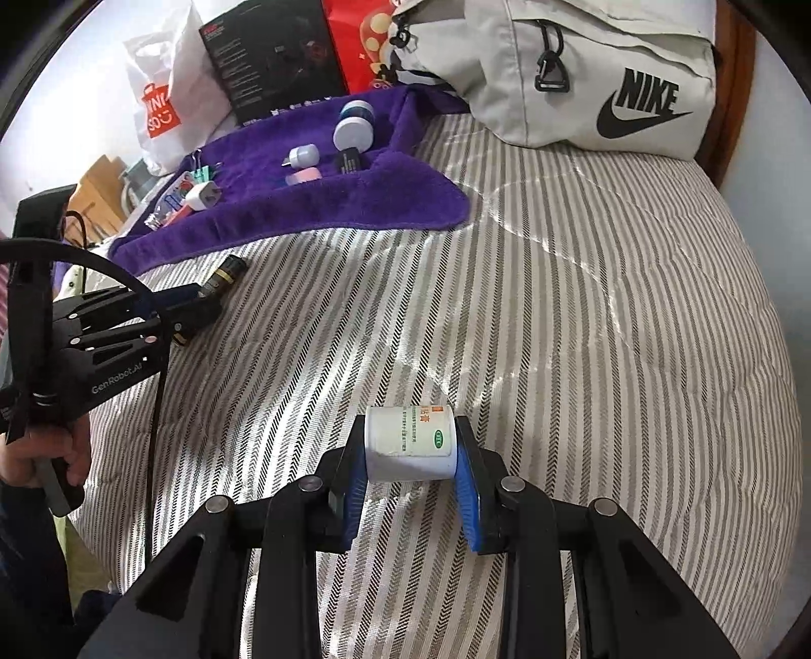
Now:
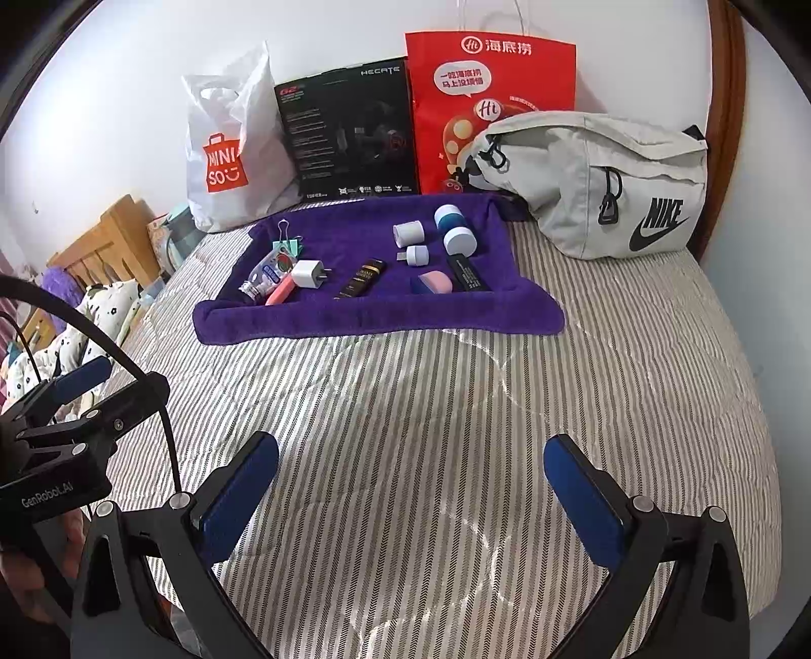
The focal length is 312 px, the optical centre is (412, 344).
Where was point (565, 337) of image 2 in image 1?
[471, 232]
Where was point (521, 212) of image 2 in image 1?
[457, 102]
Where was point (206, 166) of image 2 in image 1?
[146, 115]
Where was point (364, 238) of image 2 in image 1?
[271, 152]
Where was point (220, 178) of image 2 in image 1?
[156, 123]
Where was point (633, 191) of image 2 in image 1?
[592, 56]
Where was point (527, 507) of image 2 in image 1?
hidden
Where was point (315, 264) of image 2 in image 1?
[205, 184]
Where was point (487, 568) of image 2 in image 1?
hidden
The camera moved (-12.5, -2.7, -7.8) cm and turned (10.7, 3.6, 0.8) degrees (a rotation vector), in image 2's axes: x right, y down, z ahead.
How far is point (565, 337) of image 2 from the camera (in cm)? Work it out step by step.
In image 1: (471, 232)
Lens distortion: too large to triangulate
Estimated depth ~ 27.1 cm
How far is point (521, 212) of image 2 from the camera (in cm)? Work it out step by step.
In image 1: (457, 102)
Lens distortion: too large to triangulate
Estimated depth ~ 38.6 cm
